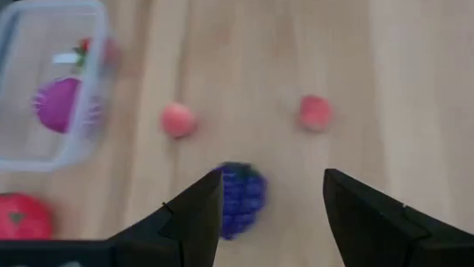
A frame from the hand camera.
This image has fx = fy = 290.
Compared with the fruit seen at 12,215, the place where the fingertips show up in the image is higher.
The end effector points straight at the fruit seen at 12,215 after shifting 212 mm left and 97 mm down.
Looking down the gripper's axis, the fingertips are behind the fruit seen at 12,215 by 106 mm.
